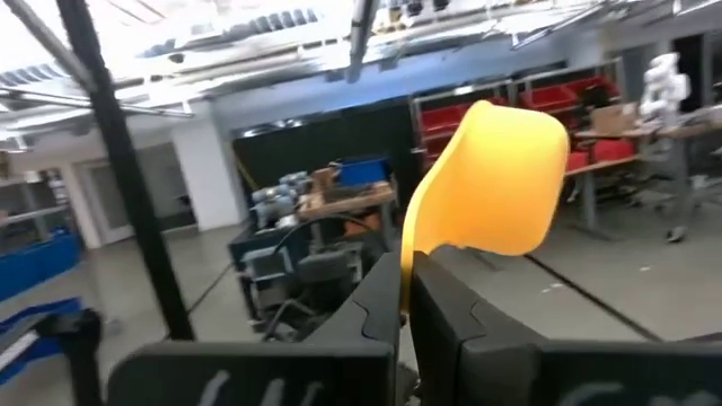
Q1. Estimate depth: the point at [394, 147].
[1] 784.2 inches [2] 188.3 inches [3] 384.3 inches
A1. 2

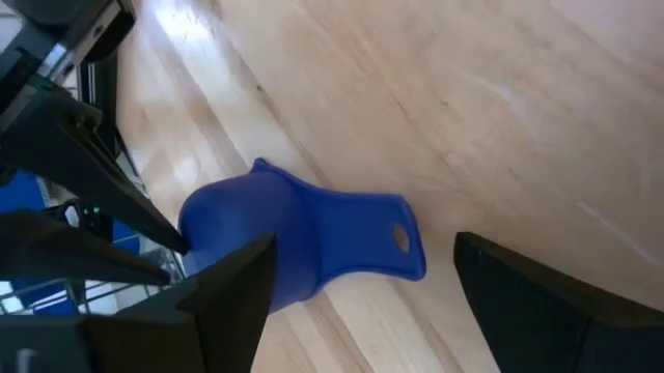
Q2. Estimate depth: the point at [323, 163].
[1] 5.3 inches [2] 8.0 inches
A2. 1

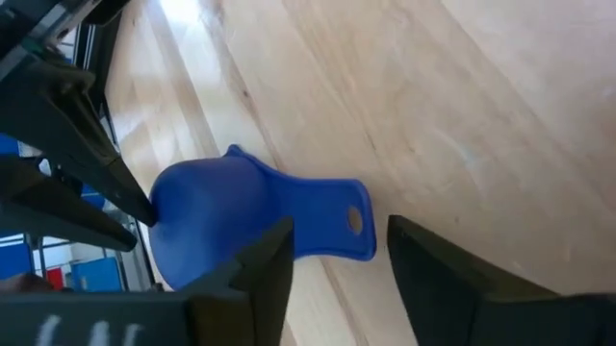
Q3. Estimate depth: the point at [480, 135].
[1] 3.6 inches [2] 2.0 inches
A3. 1

